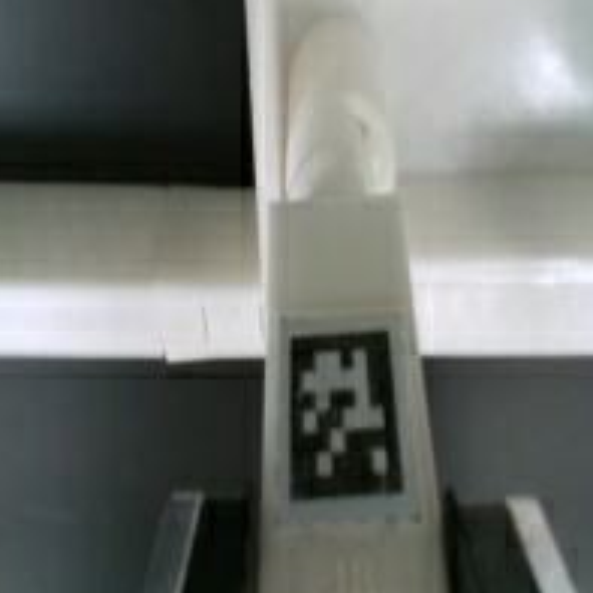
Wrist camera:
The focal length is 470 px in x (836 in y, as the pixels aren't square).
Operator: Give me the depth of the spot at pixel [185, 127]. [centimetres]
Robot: 16.9 cm.
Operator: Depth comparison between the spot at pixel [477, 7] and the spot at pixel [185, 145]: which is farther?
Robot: The spot at pixel [185, 145].
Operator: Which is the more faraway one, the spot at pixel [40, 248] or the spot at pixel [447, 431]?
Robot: The spot at pixel [447, 431].
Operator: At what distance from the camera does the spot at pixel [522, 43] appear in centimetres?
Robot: 15.0 cm.
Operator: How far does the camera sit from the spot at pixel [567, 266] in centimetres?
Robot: 15.4 cm.
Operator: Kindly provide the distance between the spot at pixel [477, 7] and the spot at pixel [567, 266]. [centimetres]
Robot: 5.7 cm.
